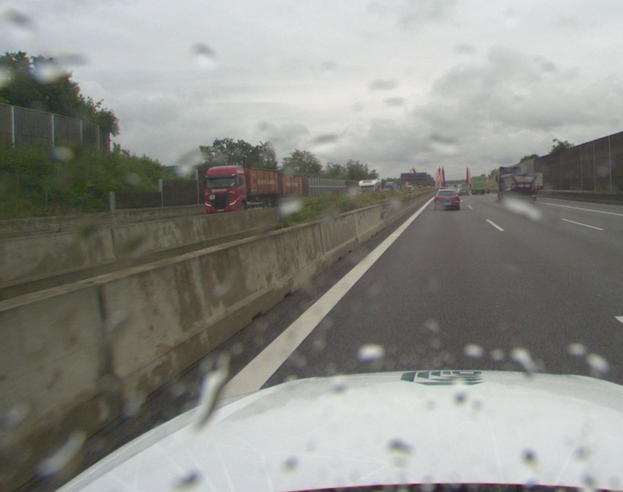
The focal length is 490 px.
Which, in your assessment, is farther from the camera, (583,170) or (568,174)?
(568,174)

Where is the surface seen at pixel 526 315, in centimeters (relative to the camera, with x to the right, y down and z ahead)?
(255, 84, 555)

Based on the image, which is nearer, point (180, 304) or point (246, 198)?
point (180, 304)

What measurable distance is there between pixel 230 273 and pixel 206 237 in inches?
344

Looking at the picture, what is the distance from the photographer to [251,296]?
620 centimetres

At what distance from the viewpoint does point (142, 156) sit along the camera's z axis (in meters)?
64.5

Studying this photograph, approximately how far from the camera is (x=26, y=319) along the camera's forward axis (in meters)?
7.53

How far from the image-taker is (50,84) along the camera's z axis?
1971 inches

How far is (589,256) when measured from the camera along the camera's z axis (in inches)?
376

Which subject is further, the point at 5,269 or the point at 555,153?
the point at 555,153

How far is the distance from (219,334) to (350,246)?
6959mm

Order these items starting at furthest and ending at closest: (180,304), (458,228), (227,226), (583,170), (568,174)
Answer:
1. (568,174)
2. (583,170)
3. (458,228)
4. (227,226)
5. (180,304)

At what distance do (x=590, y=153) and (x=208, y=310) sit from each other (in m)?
52.6

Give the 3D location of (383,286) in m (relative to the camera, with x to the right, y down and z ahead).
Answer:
(1.16, 0.61, 7.75)

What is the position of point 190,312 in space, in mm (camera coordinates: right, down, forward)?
(-998, 564, 4952)

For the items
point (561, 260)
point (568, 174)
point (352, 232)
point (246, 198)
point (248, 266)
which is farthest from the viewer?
point (568, 174)

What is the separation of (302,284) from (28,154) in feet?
128

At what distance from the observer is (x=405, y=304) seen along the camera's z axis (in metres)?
6.55

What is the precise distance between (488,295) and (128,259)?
7529mm

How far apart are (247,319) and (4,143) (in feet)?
148

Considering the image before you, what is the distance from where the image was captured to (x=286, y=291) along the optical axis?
7.33 m

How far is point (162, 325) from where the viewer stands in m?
4.53

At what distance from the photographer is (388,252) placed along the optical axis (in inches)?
459
